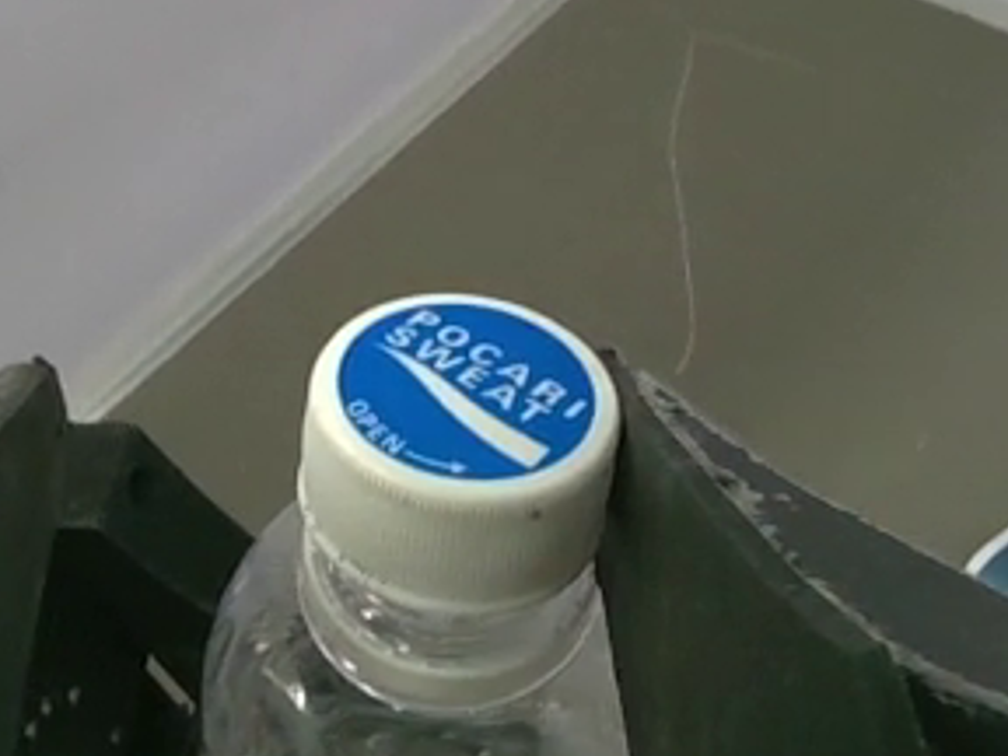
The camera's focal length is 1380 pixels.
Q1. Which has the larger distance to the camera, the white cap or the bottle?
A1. the bottle

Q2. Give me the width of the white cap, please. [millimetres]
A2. 27 mm

